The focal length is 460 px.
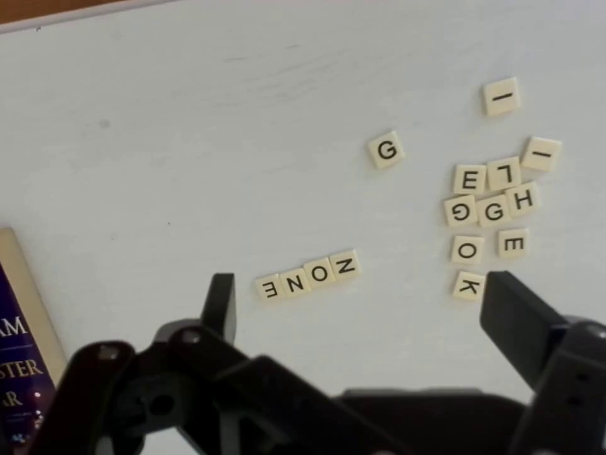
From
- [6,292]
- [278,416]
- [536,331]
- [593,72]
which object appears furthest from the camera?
[6,292]

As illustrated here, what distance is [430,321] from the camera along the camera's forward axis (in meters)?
0.340

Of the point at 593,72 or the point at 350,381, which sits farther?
the point at 350,381

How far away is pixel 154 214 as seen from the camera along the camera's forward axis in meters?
0.324

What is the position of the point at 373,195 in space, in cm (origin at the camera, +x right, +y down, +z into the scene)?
(4.6, -2.1, 31.2)

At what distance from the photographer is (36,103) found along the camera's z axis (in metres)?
0.302

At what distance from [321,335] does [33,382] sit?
8.73 inches

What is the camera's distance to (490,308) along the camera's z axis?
0.160 metres

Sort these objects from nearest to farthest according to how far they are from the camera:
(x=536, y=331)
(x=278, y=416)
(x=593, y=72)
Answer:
(x=278, y=416)
(x=536, y=331)
(x=593, y=72)

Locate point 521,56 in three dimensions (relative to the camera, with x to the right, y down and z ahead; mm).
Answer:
(127, -100, 280)

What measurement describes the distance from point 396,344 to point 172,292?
6.78 inches

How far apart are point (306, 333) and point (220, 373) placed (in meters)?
0.261

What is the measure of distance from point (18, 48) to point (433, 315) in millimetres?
334

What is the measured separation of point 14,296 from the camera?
318 mm

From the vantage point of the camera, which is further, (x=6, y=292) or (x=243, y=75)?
(x=6, y=292)

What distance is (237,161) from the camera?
30.9 cm

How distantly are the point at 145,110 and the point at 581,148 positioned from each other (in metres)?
0.275

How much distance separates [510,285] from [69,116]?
0.286 metres

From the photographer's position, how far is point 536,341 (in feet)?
0.437

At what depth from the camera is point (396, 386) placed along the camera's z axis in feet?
1.179

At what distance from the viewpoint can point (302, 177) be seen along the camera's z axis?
31.0cm

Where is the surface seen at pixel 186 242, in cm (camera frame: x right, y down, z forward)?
(-8.4, 1.1, 33.0)

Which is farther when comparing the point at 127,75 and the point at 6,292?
the point at 6,292
